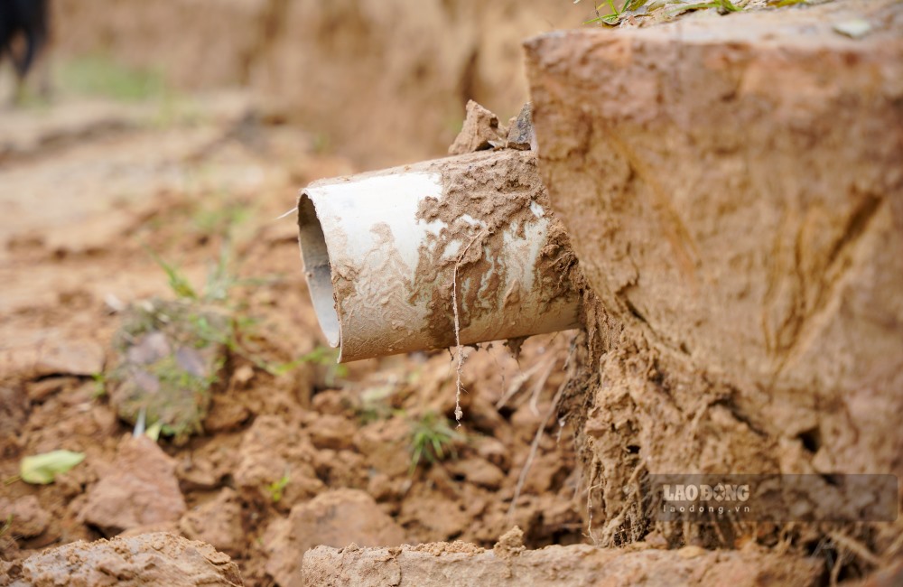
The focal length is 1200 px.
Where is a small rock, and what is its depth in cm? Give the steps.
Position in the image: (169, 365)
Opposite edges: (154, 423), (183, 302)
Size in pixels = √((183 - 154)² + (423 - 302)²) = 124 px
Real size ≈ 9.8 cm
Distance from the camera = focal length · real size / size in pixels = 1200 · 9.8 / 124 = 94.8 cm
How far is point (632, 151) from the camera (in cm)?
62.0
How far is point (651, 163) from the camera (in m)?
0.615
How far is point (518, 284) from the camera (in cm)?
72.5
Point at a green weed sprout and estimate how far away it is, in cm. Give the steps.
Position in the image: (431, 440)
Opposite edges: (410, 473), (446, 418)
Size in pixels = √((446 - 410)² + (473 - 418)²) = 66 px
Real size ≈ 5.0 cm
Distance from the camera = focal length · real size / size in pixels = 1200 · 5.0 / 66 = 90.9 cm
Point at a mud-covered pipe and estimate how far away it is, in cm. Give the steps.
Position in the image: (436, 256)
Opposite edges: (303, 261), (569, 250)
Size in pixels = √((569 - 303)² + (261 - 250)²) = 266 px
Real size ≈ 16.0 cm
Distance from the camera = focal length · real size / size in pixels = 1200 · 16.0 / 266 = 72.2 cm
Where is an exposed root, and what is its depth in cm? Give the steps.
Position in the image: (545, 422)
Opposite edges: (509, 516), (576, 337)
Size in pixels = √((576 - 509)² + (516 - 337)²) = 191 px
Real size ≈ 12.8 cm
Distance from the camera = focal length · real size / size in pixels = 1200 · 12.8 / 191 = 80.4 cm
